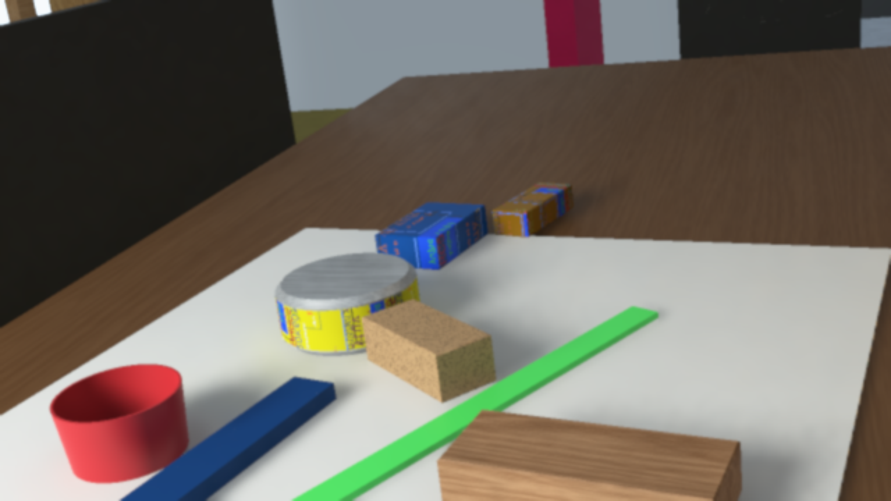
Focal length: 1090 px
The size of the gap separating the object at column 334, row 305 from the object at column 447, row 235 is 6 cm.
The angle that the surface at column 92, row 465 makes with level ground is 85°.
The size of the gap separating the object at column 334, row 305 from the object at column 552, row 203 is 13 cm.
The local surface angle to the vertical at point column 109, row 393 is 5°.
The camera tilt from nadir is 71°.
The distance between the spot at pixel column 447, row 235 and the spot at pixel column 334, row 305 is 15 cm.
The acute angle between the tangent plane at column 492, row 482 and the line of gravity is 0°.
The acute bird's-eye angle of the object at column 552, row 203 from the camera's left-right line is 57°.
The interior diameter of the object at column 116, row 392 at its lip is 6 cm.
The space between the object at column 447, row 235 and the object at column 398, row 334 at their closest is 12 cm.
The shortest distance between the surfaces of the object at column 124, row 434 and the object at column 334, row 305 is 9 cm.
